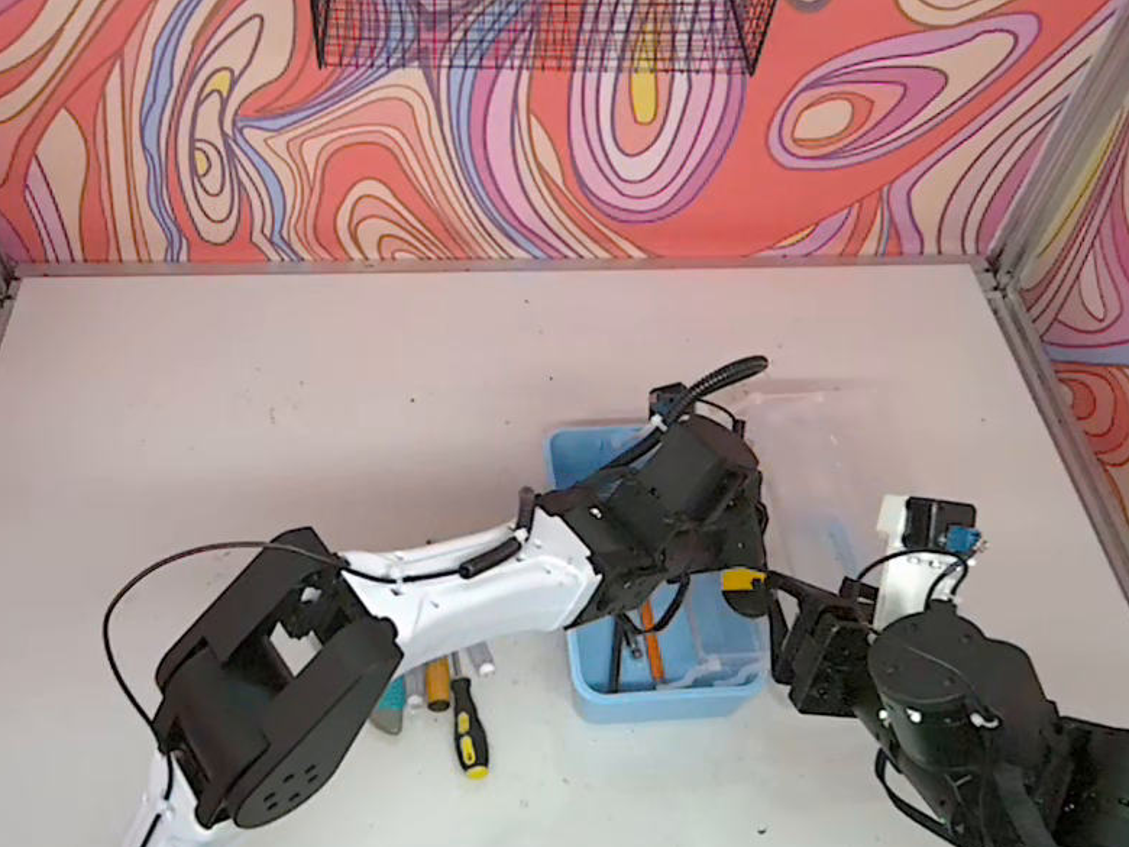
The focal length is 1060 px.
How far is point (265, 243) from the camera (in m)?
1.254
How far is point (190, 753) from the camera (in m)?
0.555
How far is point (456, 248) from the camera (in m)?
1.273
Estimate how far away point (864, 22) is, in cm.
105.7
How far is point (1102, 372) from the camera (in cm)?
111.2
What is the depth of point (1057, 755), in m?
0.531
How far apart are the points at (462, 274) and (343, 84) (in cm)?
27.9
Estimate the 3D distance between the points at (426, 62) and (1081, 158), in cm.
71.2
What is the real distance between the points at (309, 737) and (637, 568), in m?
0.263
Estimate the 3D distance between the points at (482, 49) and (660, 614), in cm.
59.5
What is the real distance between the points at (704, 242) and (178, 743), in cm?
90.4
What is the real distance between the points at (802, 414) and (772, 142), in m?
0.351
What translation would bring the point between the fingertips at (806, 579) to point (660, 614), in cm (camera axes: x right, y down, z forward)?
-8.6, 4.1, 7.3
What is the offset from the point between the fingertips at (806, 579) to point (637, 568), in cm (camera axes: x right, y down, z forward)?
-12.3, -1.5, -3.9
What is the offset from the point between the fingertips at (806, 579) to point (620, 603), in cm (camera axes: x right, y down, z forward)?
-13.4, 0.7, -4.0
